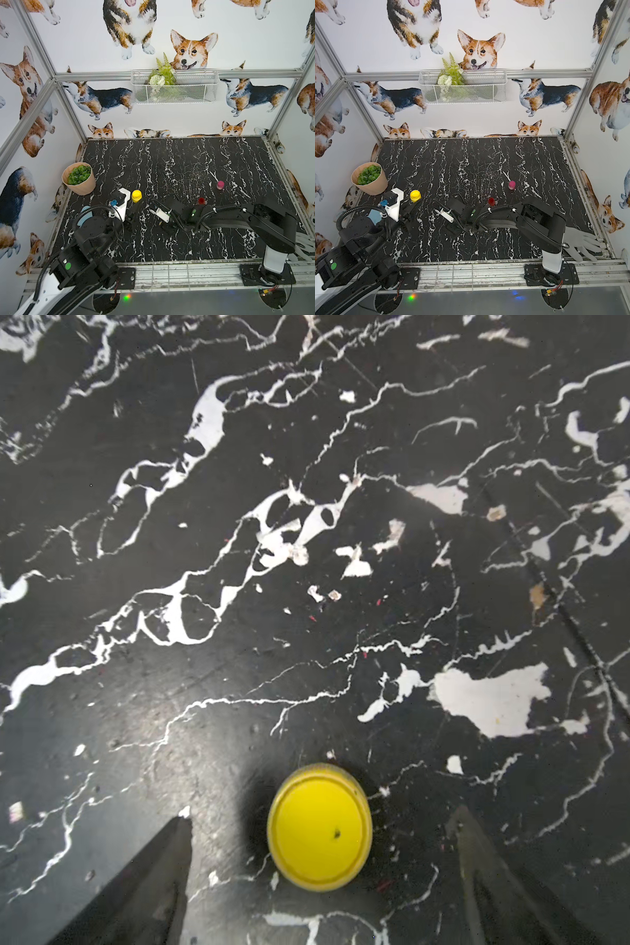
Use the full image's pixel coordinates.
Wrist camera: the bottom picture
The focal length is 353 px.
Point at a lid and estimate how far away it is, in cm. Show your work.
Pixel: (320, 827)
Edge pixels: (267, 830), (372, 825)
Apparent size = √((372 - 267)² + (830 - 825)²) = 105 px
True size ≈ 3.3 cm
Depth = focal length · true size / apparent size = 353 · 3.3 / 105 = 11.1 cm
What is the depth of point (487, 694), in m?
0.123
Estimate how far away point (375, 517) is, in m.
0.134
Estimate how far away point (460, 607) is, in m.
0.128
